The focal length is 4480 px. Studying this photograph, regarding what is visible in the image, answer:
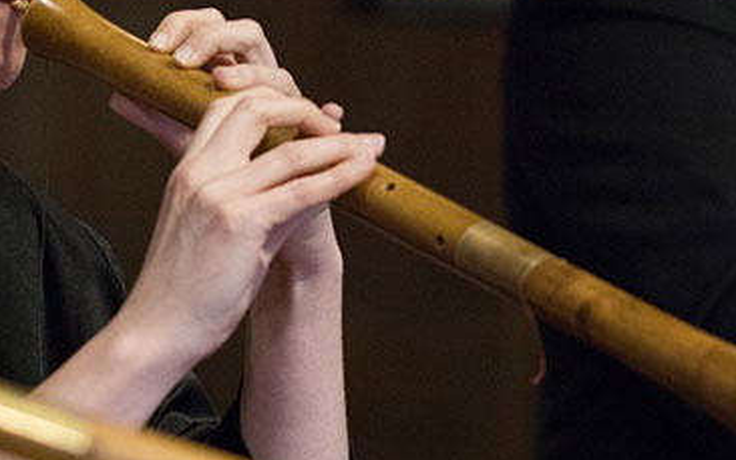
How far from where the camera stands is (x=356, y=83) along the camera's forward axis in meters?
9.07

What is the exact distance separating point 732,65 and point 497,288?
0.92m

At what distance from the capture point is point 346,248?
8.84 metres

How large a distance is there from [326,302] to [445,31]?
518cm

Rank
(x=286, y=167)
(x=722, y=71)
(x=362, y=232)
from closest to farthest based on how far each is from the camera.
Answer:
1. (x=286, y=167)
2. (x=722, y=71)
3. (x=362, y=232)

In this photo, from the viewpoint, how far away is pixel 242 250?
3458mm

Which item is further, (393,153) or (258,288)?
(393,153)

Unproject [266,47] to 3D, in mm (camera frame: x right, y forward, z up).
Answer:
(-93, 4088, 167)

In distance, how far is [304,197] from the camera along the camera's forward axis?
3.56 m

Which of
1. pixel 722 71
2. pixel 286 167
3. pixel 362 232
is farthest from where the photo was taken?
pixel 362 232

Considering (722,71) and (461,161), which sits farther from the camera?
(461,161)

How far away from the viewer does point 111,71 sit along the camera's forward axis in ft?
12.8

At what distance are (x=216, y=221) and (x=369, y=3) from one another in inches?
137

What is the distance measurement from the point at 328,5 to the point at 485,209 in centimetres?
53

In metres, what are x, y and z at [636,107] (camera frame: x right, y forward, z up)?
(0.29, 4.88, 0.13)

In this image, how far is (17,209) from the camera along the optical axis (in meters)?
4.26

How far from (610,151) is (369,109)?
4.19 metres

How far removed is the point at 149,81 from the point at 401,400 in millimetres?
5345

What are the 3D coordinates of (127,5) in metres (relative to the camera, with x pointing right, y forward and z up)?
(-0.47, 8.83, 0.44)

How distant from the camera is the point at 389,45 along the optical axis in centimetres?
909

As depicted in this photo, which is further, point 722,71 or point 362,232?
point 362,232

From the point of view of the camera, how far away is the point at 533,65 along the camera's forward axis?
16.9ft

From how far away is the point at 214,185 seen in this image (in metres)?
3.50
